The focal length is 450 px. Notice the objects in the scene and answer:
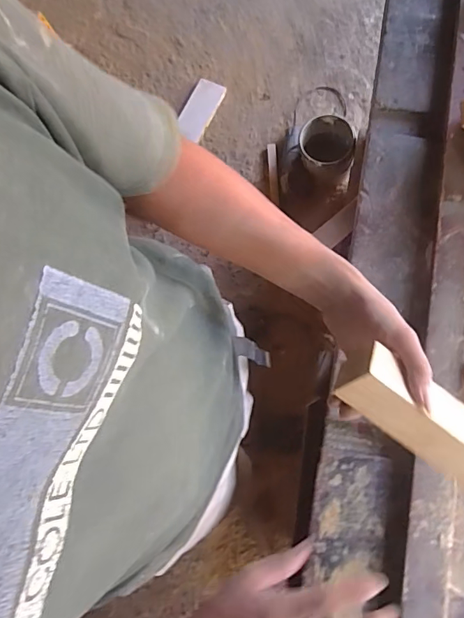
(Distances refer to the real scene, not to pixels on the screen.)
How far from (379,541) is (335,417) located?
0.15 m

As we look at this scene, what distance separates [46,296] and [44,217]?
37 mm

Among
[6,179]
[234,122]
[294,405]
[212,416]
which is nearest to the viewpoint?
[6,179]

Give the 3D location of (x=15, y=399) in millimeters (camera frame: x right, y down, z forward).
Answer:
(-88, 35, 215)

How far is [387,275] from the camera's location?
24.32 inches

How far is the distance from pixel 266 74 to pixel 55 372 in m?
1.77

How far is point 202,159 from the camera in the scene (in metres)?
0.43

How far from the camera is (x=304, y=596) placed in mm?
415

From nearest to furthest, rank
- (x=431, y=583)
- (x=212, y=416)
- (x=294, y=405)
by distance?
1. (x=212, y=416)
2. (x=431, y=583)
3. (x=294, y=405)

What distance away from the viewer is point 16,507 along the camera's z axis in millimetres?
239

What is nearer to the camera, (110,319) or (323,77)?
(110,319)

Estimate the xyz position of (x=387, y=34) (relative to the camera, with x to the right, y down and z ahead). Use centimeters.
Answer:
(25.7, -45.8, 66.5)

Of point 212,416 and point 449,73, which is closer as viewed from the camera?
point 212,416

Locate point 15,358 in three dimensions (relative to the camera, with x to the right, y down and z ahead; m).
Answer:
(-0.087, 0.017, 0.211)

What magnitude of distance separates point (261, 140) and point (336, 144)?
0.36m

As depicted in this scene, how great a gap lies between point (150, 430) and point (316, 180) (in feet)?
4.09

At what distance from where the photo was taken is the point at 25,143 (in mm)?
219

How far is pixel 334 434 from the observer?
62.7 cm

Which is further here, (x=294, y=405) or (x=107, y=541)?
(x=294, y=405)

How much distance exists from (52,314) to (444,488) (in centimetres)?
53.0

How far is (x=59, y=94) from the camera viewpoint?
0.26 metres

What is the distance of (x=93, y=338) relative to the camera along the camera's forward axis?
241mm

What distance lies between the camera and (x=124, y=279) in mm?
261
